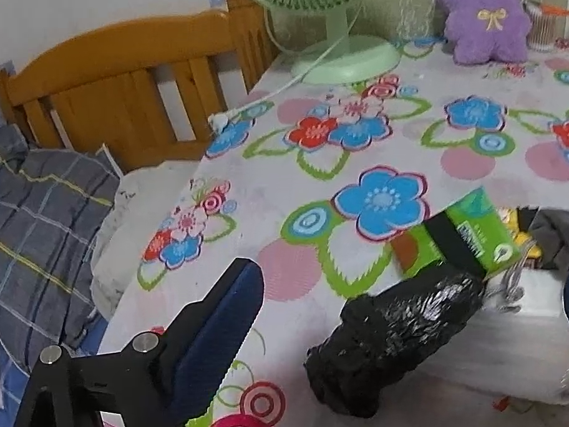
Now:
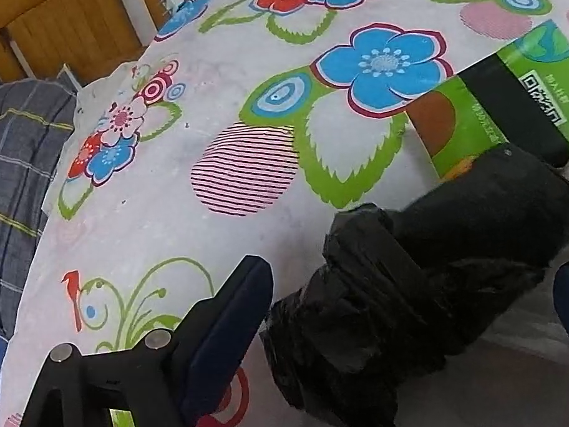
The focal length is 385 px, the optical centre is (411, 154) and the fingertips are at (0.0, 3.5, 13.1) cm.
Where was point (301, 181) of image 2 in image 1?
[324, 282]
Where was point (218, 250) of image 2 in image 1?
[269, 321]
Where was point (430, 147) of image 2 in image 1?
[403, 266]
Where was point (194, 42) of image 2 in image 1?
[240, 166]
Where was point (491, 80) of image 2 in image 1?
[440, 227]
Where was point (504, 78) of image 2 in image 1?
[448, 226]
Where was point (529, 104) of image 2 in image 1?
[461, 243]
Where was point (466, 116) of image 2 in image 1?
[425, 249]
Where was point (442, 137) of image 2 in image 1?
[410, 260]
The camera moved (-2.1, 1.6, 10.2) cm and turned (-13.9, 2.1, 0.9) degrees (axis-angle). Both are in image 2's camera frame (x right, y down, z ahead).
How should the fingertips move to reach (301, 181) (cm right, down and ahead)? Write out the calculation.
In image 1: (324, 282)
Lens distortion: too large to triangulate
Depth by eye: about 17.5 cm
Right of the camera = (x - centre x) * depth / focal length = (301 - 411) * 17.5 / 385 = -5.0 cm
Down from the camera = (y - centre y) * depth / focal length = (181 - 154) * 17.5 / 385 = 1.2 cm
Offset = (right, down, depth) - fingertips = (-5.0, 1.2, 17.5) - (0.0, 3.5, 13.1) = (-5.0, -2.3, 4.4) cm
Between the fingers? no
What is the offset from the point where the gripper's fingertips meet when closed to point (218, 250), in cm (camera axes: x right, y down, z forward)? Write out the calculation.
In image 1: (269, 321)
Lens distortion: noticeable, but triangulation still works here
Without the rotation = (269, 321) rotated by (13.9, -2.1, -0.9) degrees = (265, 222)
Shift in x = 265 - 218 = 47 px
Pixels from centre = 265 - 411 = -146 px
Depth = (focal length * move right - pixels from centre * move ahead) / shift = (385 * (-2.1) - (-146) * 10.2) / 47 = (-808.5 - (-1489.2)) / 47 = 680.7 / 47 = 14.5 cm
Right of the camera: about -8.2 cm
Down from the camera: about 4.1 cm
Offset = (right, down, depth) - fingertips = (-8.2, 4.1, 14.5) - (0.0, 3.5, 13.1) = (-8.2, 0.6, 1.4) cm
Between the fingers? no
